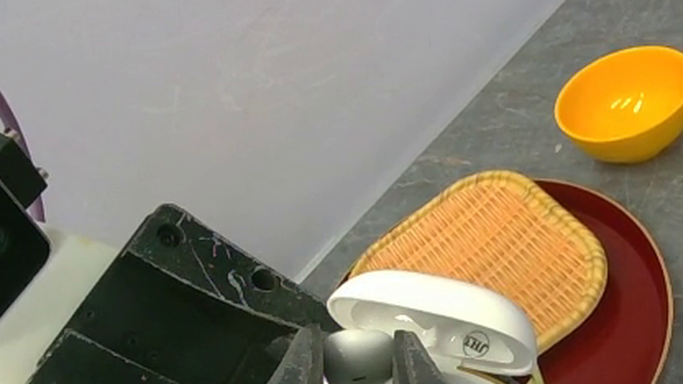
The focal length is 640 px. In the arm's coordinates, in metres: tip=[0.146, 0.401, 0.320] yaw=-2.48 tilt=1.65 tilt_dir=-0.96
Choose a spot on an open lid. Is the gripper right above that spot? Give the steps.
Open lid: pixel (432, 322)
Going straight down, the gripper lands at: (363, 346)
Gap right in the image ≈ 0.016 m
Gap up in the image ≈ 0.006 m
Image right, in the arm's axes = (cos(yaw), sin(yaw)) = (cos(-2.48), sin(-2.48)) = (-0.789, -0.614)
Image up, in the arm's axes = (-sin(yaw), cos(yaw)) = (0.614, -0.789)
Move = gap right × image right + gap up × image up = 0.016 × (-0.789, -0.614) + 0.006 × (0.614, -0.789) = (-0.009, -0.015) m
Target = tip + move = (0.146, 0.401) + (-0.009, -0.015) = (0.137, 0.386) m
Distance to move = √((-0.009)² + (-0.015)²) = 0.017 m
Lined up (within 0.02 m)? 0.017 < 0.02, so yes
